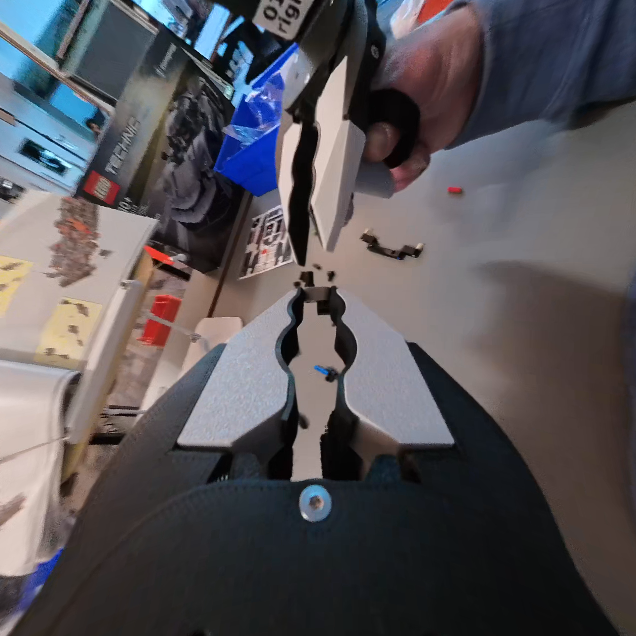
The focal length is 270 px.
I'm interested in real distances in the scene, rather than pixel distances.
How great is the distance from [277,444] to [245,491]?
0.072 ft

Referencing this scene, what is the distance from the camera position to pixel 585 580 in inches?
6.30

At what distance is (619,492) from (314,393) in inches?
9.93

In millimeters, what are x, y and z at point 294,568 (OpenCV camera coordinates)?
(-4, 39, 42)

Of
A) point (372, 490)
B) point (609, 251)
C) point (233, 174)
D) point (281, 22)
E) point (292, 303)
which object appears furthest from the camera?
point (233, 174)

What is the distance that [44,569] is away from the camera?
395 millimetres

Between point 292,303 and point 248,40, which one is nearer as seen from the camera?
point 292,303

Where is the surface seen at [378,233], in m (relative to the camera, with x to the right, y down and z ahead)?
(0.079, -0.111, 0.350)

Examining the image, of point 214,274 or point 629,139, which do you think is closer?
point 629,139

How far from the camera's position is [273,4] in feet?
0.536

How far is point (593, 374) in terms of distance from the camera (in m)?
0.187

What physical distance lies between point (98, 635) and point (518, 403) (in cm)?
25.3

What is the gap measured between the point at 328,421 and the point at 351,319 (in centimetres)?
23.1

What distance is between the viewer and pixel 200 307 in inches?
23.61

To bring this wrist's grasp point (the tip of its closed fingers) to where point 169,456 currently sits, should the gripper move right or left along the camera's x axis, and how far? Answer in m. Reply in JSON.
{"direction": "left", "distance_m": 0.034}

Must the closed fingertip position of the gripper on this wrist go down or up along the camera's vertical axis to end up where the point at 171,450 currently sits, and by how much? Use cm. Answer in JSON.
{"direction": "down", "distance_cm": 4.6}

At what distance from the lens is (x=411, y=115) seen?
0.516ft

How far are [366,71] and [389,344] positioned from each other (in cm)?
13.8

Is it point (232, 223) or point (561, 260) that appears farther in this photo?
point (232, 223)

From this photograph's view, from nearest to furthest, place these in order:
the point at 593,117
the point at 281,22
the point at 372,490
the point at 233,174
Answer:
1. the point at 372,490
2. the point at 281,22
3. the point at 593,117
4. the point at 233,174

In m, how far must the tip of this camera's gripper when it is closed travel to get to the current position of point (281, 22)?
0.181

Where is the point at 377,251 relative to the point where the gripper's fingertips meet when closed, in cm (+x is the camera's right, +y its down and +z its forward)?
(7.4, -6.8, 18.1)

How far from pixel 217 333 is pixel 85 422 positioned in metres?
0.229

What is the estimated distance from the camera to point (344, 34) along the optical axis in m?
0.146

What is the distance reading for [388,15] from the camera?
581mm

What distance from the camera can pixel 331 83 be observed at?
14.9 cm

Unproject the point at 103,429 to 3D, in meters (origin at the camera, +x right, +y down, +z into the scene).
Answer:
(-2.216, 1.150, 2.753)
